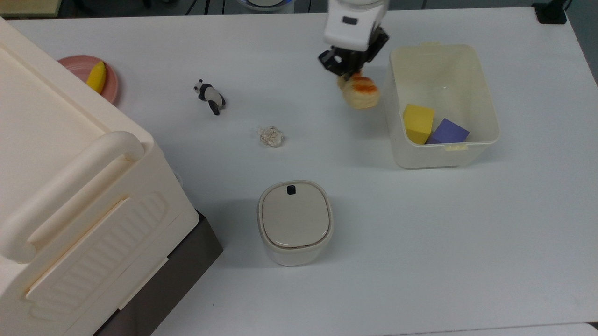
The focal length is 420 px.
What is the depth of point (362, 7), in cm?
57.7
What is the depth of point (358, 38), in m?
0.57
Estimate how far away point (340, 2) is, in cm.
58.3
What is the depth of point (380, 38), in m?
0.72
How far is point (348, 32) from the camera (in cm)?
57.6
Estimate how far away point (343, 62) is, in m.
0.75
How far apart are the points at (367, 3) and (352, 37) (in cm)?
5.0
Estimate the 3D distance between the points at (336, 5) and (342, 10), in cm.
1.1
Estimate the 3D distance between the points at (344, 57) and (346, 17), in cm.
13.1
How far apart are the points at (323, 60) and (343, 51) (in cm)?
3.6
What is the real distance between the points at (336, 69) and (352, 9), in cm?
15.7
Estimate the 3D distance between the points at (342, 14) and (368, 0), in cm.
4.0
